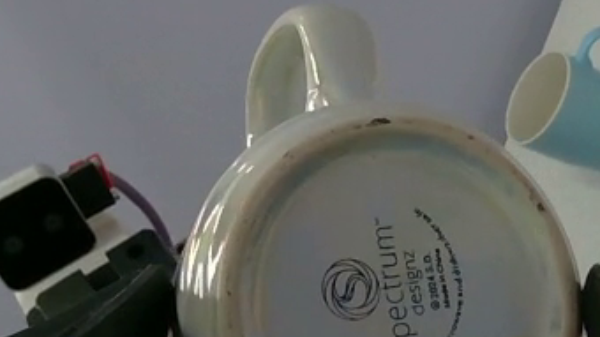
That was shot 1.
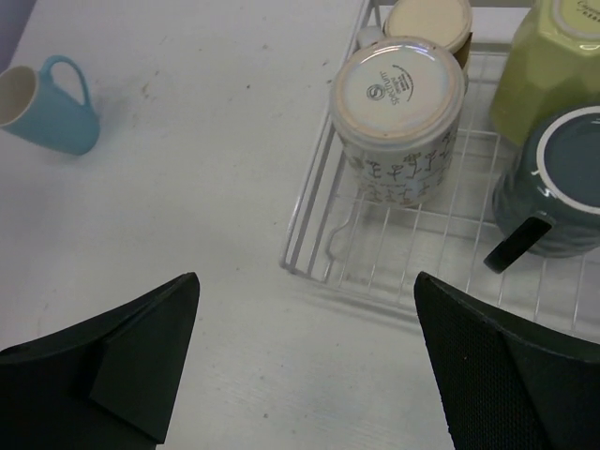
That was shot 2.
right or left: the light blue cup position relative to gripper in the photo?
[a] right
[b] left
b
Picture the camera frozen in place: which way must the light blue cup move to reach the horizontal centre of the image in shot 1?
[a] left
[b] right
a
